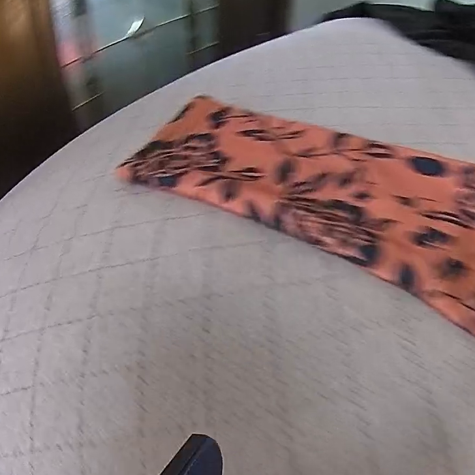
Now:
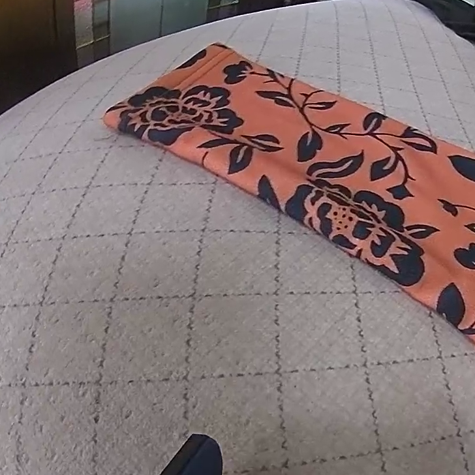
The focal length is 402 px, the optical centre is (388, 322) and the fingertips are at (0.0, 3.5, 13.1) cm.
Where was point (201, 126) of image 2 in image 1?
[197, 168]
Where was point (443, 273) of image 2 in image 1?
[402, 254]
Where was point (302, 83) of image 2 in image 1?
[276, 117]
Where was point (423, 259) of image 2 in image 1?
[384, 245]
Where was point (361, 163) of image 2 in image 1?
[330, 178]
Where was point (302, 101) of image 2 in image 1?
[277, 134]
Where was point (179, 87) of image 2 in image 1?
[174, 139]
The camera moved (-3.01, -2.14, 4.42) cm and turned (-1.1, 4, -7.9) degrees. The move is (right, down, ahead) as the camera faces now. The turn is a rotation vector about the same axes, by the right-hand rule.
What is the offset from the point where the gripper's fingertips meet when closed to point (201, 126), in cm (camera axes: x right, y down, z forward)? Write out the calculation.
Same point in image 1: (197, 168)
Lens distortion: noticeable, but triangulation still works here
Corrected for the turn = (197, 168) rotated by (1.1, -4, 7.9) degrees = (185, 126)
Disparity in x = 185 − 201 = -16 px
Pixels from centre = 185 − 388 = -203 px
Depth = (focal length × move right − pixels from centre × move ahead) / disparity = (402 × (-3.01) − (-203) × 4.42) / (-16) = (-1210.02 − (-897.26)) / (-16) = -312.76 / (-16) = 19.5 cm
Right of the camera ≈ -10.9 cm
Down from the camera ≈ -11.4 cm
From the fingertips = (right, down, depth) − fingertips = (-10.9, -11.4, 19.5) − (0.0, 3.5, 13.1) = (-10.9, -14.9, 6.4) cm
Between the fingers? no
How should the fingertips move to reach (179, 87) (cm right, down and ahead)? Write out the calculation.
Same point in image 1: (174, 139)
Lens distortion: too large to triangulate
Depth by eye ≈ 20.5 cm
Right of the camera ≈ -13.9 cm
Down from the camera ≈ -15.5 cm
From the fingertips = (right, down, depth) − fingertips = (-13.9, -15.5, 20.5) − (0.0, 3.5, 13.1) = (-13.9, -19.0, 7.4) cm
Between the fingers? no
